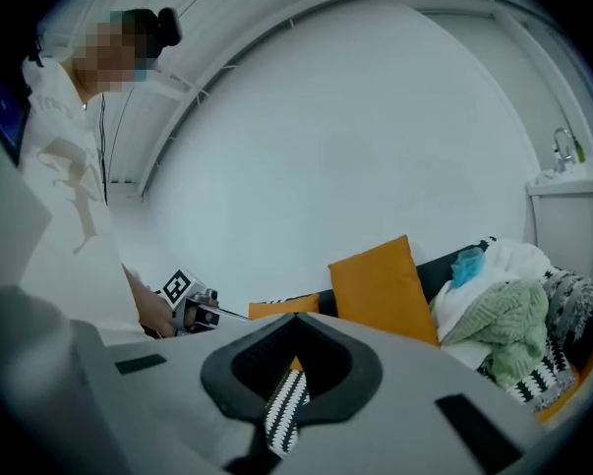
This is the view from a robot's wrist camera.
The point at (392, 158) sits 55.9 centimetres from the camera.
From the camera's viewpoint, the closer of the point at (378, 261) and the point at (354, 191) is the point at (378, 261).
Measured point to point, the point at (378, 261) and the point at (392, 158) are 46.8 centimetres apart.
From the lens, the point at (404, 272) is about 46.8 centimetres away.
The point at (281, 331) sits 8.7 centimetres from the camera.
